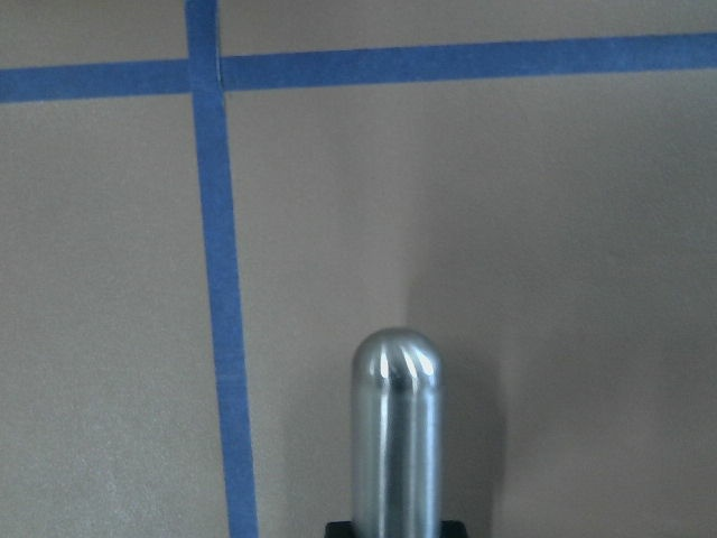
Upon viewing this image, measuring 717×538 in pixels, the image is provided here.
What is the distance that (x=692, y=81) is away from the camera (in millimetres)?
150

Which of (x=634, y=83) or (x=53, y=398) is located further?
(x=53, y=398)

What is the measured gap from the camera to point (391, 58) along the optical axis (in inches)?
5.99

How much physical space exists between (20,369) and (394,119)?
0.146 meters

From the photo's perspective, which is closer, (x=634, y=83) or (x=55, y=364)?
(x=634, y=83)

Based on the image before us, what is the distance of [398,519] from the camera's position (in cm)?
14.2

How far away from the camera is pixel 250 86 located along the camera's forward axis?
15.5cm

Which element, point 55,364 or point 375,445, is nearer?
point 375,445

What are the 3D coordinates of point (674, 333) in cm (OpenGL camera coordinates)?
(9.8, -1.9, -16.2)

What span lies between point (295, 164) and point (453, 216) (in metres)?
0.051

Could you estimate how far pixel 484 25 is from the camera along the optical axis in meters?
0.150

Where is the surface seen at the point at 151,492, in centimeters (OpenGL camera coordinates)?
(-7.1, -7.5, -17.7)

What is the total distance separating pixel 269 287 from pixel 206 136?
5.0cm

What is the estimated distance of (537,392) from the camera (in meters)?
0.166

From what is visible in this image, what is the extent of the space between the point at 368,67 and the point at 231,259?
71mm

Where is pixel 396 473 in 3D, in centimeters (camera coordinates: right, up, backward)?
(1.0, -5.6, -14.5)

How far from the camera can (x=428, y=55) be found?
0.152m

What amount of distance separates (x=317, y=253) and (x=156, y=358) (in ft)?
0.208

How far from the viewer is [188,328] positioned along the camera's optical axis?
16.8 centimetres

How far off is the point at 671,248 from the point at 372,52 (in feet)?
0.352

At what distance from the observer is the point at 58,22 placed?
15.4cm
